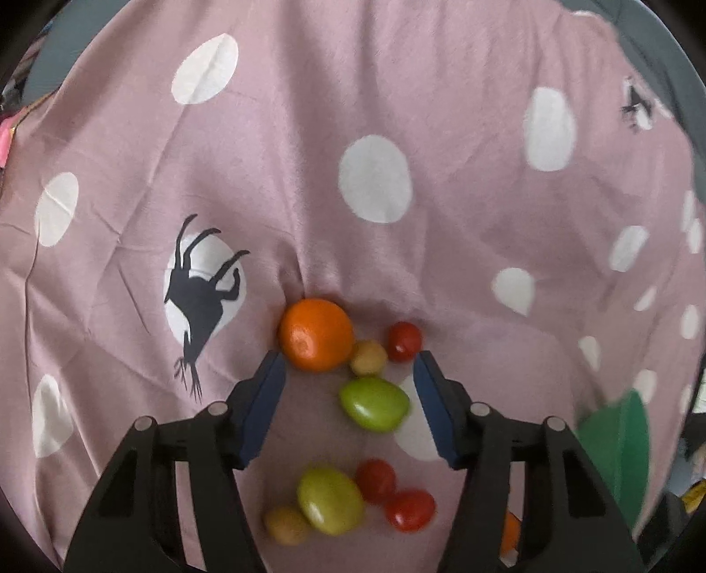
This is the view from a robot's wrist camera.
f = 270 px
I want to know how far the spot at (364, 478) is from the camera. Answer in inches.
5.0 inches or so.
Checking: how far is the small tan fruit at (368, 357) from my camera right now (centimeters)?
16.8 centimeters.
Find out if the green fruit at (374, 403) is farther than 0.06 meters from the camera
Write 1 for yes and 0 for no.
1
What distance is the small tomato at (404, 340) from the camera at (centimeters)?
Somewhere near 18.2 centimeters.
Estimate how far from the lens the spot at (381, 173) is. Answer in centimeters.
Somewhere near 19.1 centimeters.
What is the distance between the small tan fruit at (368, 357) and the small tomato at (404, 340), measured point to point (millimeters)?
Around 30 millimeters, point to point.
